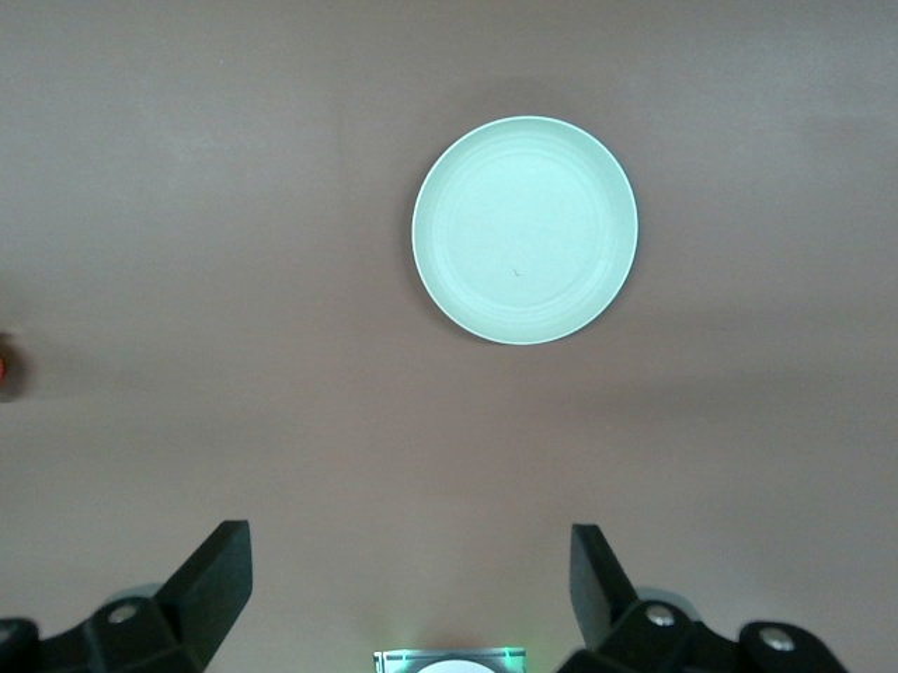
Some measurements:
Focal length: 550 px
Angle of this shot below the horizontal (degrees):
77°
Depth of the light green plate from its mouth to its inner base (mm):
19 millimetres
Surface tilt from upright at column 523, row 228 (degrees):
88°
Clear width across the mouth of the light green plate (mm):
212 millimetres
